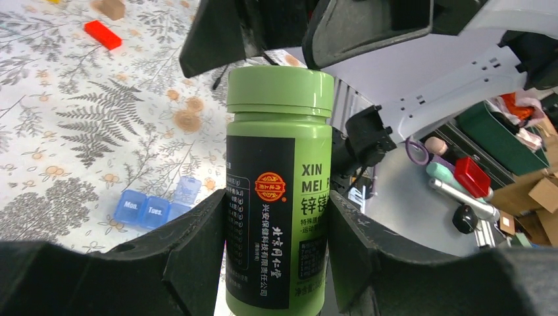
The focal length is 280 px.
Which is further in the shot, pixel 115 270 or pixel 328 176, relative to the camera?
pixel 328 176

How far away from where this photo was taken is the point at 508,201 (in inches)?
109.52

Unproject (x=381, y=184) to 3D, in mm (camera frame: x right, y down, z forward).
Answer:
(232, 54, 649)

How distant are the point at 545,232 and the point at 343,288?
3.650 meters

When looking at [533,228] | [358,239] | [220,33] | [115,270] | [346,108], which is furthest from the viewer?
[533,228]

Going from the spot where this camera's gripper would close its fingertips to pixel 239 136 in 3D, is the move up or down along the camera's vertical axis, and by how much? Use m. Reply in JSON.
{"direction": "up", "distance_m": 0.029}

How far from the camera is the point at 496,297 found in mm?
37

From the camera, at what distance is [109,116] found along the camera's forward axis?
1.331 feet

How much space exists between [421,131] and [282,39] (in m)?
0.755

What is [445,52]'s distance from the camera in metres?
0.670

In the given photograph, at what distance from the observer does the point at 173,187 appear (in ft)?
1.315

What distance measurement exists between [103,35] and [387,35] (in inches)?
19.40

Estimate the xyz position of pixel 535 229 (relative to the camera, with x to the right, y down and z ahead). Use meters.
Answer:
(2.504, 0.671, 2.749)

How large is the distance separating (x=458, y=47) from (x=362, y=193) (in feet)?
1.366

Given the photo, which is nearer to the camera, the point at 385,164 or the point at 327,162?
the point at 327,162

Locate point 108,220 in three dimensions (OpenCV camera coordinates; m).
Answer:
(-0.208, 0.071, 0.339)

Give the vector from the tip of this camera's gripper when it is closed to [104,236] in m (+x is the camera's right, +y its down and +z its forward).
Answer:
(-0.205, 0.069, 0.180)

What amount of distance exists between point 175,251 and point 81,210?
0.333 m

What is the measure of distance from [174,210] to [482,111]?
2.826 feet

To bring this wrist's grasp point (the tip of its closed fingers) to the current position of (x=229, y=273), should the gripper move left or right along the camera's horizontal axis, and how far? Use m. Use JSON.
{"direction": "left", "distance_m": 0.020}

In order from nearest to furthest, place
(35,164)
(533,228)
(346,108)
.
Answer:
(35,164)
(346,108)
(533,228)

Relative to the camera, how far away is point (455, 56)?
670mm

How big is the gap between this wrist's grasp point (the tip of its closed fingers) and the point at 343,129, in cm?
56.3

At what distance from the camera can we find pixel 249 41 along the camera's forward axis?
20.0 cm

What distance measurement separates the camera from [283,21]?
20.0 centimetres

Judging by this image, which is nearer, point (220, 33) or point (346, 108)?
point (220, 33)

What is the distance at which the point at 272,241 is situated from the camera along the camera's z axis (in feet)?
0.376
